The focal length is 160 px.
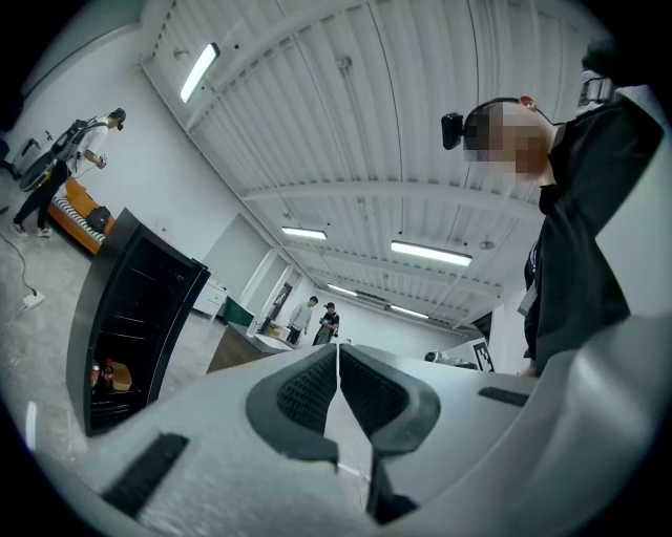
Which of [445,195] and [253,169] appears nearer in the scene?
[445,195]

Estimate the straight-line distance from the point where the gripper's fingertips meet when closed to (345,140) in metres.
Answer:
2.00

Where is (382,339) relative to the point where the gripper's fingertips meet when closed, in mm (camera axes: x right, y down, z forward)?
(1388, 2072, 4243)

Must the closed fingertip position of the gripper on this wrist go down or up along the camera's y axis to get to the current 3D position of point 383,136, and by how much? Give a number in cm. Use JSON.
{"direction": "up", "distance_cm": 136.8}

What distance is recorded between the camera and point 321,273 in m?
4.97

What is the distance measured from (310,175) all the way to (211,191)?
7.385 feet

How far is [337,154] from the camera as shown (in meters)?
1.68

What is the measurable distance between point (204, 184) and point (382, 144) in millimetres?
3304

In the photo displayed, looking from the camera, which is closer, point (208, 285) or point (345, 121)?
point (345, 121)

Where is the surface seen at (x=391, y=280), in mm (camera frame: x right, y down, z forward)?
(1432, 337, 3946)

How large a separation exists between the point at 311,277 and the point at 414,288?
2993 millimetres

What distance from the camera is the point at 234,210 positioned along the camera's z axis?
3.23m

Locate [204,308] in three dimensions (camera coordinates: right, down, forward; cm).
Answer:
(-265.7, 84.3, 263.8)

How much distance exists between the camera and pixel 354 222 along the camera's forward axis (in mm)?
2695

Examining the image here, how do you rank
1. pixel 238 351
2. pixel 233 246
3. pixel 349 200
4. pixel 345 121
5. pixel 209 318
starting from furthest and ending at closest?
pixel 233 246 > pixel 209 318 > pixel 349 200 > pixel 345 121 > pixel 238 351

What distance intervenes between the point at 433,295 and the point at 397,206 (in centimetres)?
278.8

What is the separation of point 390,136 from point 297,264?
4.24 metres

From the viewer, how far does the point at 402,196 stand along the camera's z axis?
1662mm

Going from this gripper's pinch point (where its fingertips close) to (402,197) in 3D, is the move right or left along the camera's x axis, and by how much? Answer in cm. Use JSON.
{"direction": "right", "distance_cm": 85.0}

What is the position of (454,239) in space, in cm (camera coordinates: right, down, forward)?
(173.2, -40.7, 199.0)

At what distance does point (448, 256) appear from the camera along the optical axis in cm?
187.7

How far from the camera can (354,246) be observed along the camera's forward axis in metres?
3.38

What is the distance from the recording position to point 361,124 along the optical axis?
1259 mm

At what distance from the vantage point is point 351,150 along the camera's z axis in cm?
156.7

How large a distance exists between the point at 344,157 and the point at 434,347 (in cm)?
515.4

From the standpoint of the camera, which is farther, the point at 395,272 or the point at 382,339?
the point at 382,339

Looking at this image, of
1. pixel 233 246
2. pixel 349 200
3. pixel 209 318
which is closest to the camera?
pixel 349 200
